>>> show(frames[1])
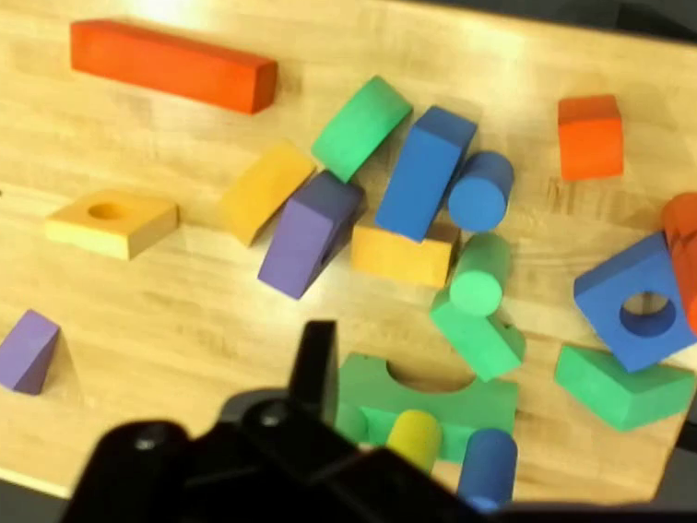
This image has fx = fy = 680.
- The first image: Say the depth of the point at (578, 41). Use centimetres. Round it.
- Roughly 45 cm.
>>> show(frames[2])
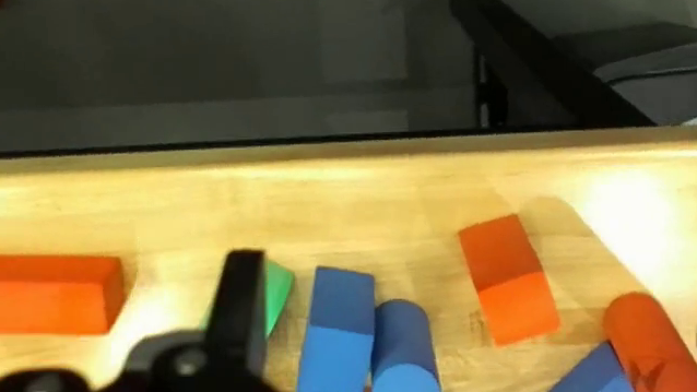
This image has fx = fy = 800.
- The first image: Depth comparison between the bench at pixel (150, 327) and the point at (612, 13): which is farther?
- The point at (612, 13).
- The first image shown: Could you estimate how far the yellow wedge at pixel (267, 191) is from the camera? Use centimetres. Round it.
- Roughly 53 cm.
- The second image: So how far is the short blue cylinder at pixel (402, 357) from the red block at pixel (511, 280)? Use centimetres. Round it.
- Roughly 8 cm.
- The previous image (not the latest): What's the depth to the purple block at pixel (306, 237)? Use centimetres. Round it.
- Roughly 48 cm.
